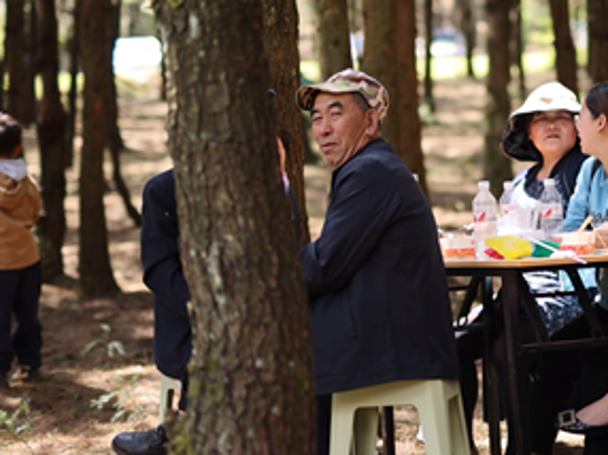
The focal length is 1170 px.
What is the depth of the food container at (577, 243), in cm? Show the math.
Opposite edges: (558, 243), (595, 243)
True size ≈ 15.5 cm
Apparent size = 595 - 558 = 37 px
Distance from the camera = focal length × true size / apparent size = 1170 × 15.5 / 37 = 490.1 cm
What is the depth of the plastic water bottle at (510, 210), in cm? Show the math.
Opposite edges: (507, 182), (509, 233)
True size ≈ 26.1 cm
Apparent size = √((509 - 507)² + (233 - 182)²) = 51 px
Distance from the camera = focal length × true size / apparent size = 1170 × 26.1 / 51 = 598.8 cm
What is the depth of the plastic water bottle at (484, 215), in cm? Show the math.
Opposite edges: (483, 180), (483, 260)
True size ≈ 37.7 cm
Apparent size = 260 - 180 = 80 px
Distance from the camera = focal length × true size / apparent size = 1170 × 37.7 / 80 = 551.4 cm
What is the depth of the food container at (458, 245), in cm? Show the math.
Opposite edges: (440, 245), (474, 245)
True size ≈ 15.5 cm
Apparent size = 474 - 440 = 34 px
Distance from the camera = focal length × true size / apparent size = 1170 × 15.5 / 34 = 533.4 cm
